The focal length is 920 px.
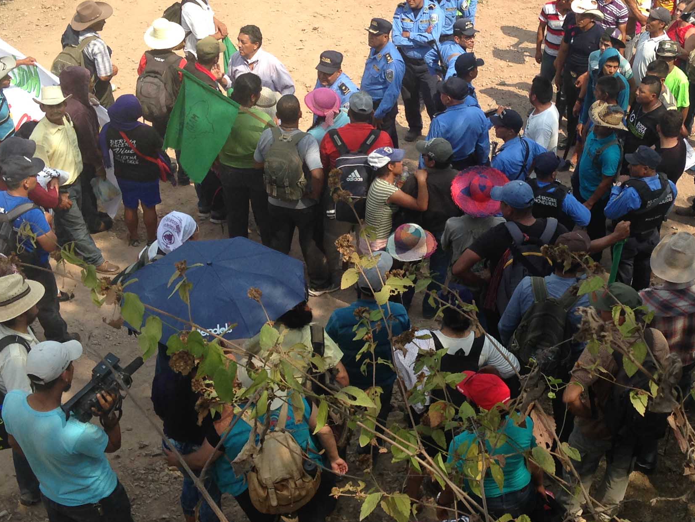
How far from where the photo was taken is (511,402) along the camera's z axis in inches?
149

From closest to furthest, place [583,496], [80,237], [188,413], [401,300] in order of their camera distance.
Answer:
[583,496] → [188,413] → [401,300] → [80,237]

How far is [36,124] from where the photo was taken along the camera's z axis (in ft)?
25.7

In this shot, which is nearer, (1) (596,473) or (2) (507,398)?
(2) (507,398)

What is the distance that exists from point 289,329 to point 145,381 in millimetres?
2341

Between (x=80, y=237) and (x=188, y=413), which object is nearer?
(x=188, y=413)

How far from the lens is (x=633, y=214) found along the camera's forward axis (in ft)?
21.4

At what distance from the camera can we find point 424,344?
4.73 m

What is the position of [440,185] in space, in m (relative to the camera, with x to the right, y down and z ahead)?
(0.70, -0.56, 6.84)

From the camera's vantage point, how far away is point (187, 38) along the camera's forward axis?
939cm

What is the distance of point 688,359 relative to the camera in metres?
5.46

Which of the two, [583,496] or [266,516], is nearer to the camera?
[583,496]

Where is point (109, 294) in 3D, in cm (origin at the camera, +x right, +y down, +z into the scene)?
(-89, 13, 363)

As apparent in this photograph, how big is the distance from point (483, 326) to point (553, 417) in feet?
4.02

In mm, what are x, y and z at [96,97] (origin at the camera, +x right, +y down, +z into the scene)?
(-2268, -1498, 8791)

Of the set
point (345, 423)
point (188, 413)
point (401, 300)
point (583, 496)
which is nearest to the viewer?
point (583, 496)

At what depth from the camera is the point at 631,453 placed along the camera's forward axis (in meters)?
5.34

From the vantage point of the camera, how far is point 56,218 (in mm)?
7694

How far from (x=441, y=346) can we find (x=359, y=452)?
2.78 feet

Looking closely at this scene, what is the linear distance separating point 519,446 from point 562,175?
5655 mm

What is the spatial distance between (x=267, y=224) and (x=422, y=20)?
3186 mm

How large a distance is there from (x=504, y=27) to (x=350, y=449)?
899 centimetres

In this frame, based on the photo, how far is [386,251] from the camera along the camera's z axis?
20.3 ft
